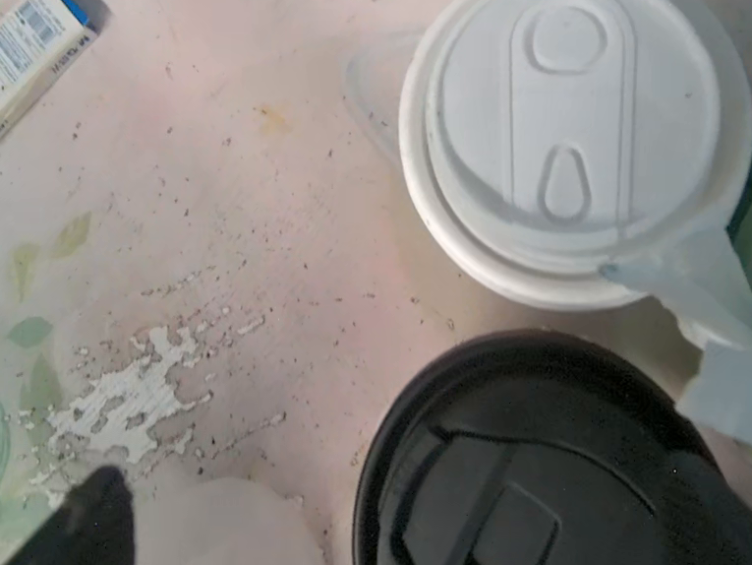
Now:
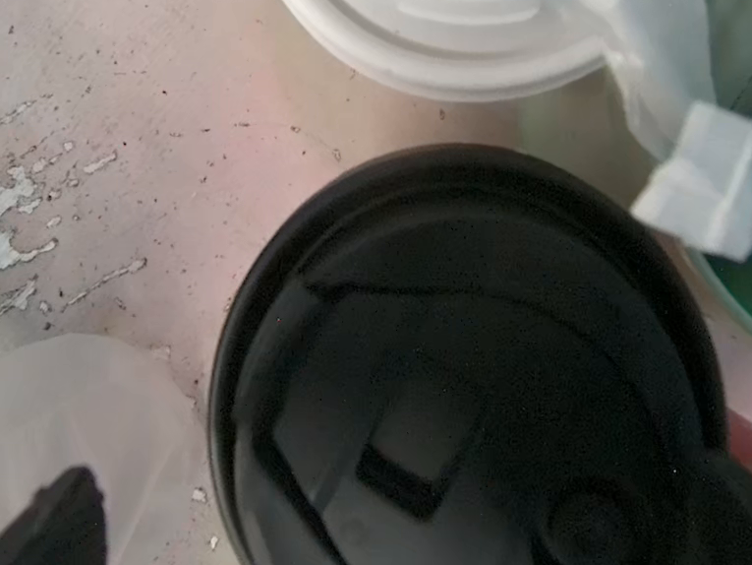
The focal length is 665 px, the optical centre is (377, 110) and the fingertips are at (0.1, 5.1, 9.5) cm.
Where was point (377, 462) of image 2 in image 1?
out of view
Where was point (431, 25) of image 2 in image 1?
[536, 260]
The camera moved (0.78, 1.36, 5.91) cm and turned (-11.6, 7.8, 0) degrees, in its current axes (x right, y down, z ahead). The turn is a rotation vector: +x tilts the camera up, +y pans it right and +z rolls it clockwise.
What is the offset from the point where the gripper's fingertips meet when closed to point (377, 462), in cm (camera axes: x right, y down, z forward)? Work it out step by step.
In image 1: out of view, so can't triangulate
Depth by eye ≈ 10.0 cm
Right of the camera ≈ 0.0 cm
Down from the camera ≈ 4.9 cm
From the fingertips = (right, down, depth) - fingertips = (0.0, 4.9, 10.0) - (0.1, 5.1, 9.5) = (-0.1, -0.2, 0.5) cm
Between the fingers? yes
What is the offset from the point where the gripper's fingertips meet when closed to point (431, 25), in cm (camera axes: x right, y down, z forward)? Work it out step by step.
In image 1: (536, 260)
Lens distortion: small, but non-square pixels can throw off triangulation
Depth by eye ≈ 11.1 cm
Right of the camera = (x - centre x) * depth / focal length = (431 - 377) * 11.1 / 665 = 0.9 cm
Down from the camera = (y - centre y) * depth / focal length = (25 - 110) * 11.1 / 665 = -1.4 cm
From the fingertips = (right, down, depth) - fingertips = (0.9, -1.4, 11.1) - (0.1, 5.1, 9.5) = (0.8, -6.5, 1.6) cm
Between the fingers? no
